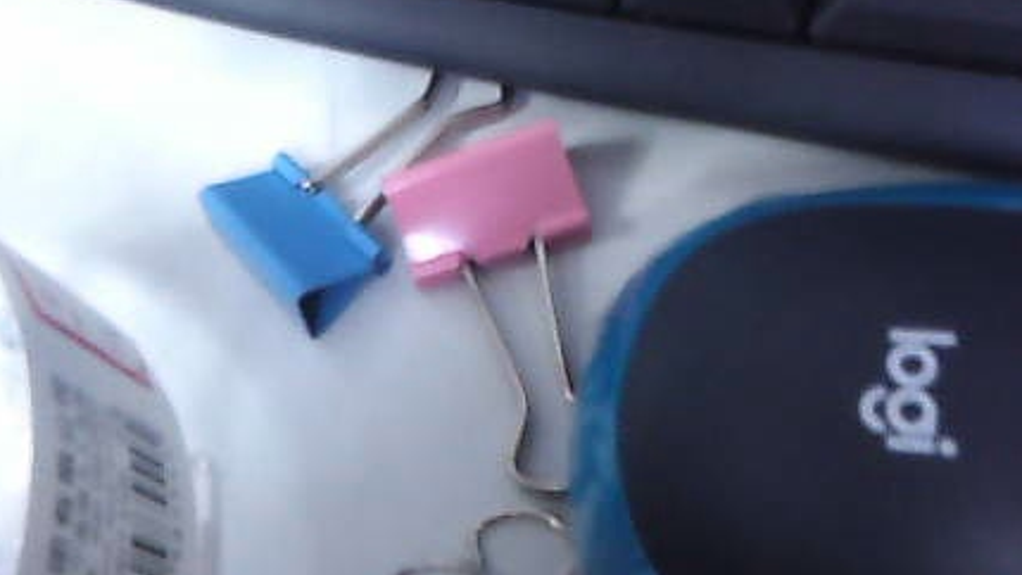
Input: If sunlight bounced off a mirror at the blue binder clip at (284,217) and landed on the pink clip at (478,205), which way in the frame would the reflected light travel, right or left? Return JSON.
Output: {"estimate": "right"}
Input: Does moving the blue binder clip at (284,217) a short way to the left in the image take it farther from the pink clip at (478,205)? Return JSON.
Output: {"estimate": "yes"}
